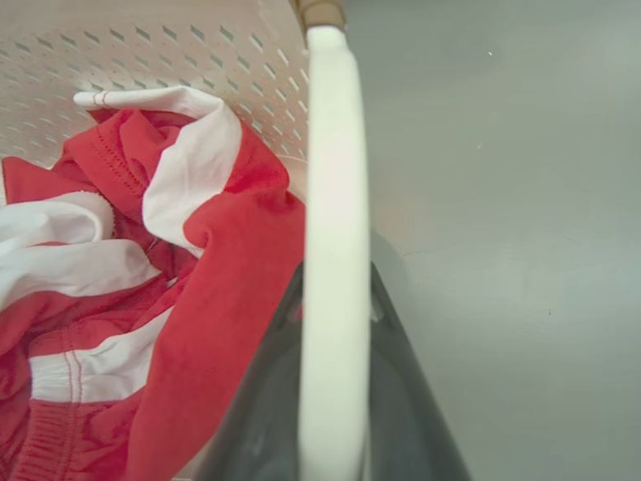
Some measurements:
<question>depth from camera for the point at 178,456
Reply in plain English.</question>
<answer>Along the camera's viewing axis, the point at 178,456 is 5.5 inches out.</answer>
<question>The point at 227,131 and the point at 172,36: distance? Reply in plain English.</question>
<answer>The actual distance between the point at 227,131 and the point at 172,36 is close to 1.8 inches.</answer>
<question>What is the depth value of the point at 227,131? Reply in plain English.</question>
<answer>The point at 227,131 is at a depth of 7.2 inches.</answer>
